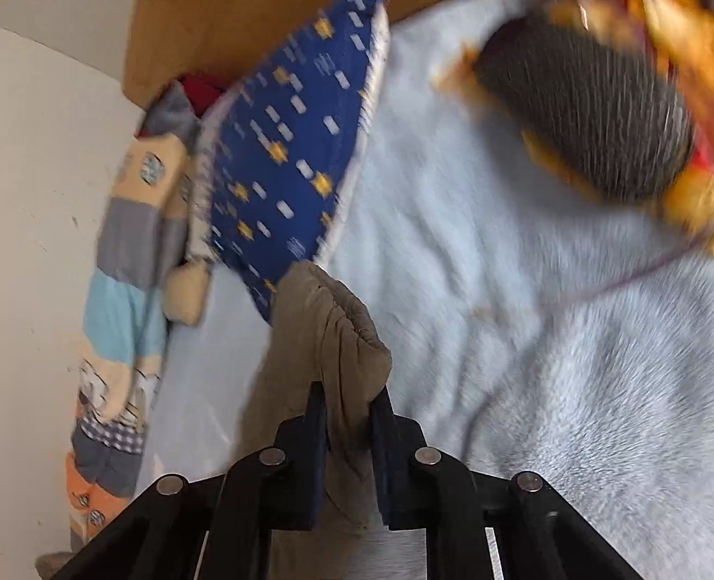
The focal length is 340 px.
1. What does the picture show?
A black two-fingered gripper pinches brownish-beige fabric above a pale blue fuzzy blanket, with a navy star-patterned cloth item, a patchwork padded strip and a blurry dark ribbed object with orange-yellow material nearby.
2. Looking at this photo, would you say the sleeve at (335, 331) is nearer to the camera than the spot at (394, 168)? Return JSON.
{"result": true}
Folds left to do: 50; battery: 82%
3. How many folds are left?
There are 50 folds left.
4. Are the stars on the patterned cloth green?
No, the stars are yellow.
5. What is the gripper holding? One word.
Fabric
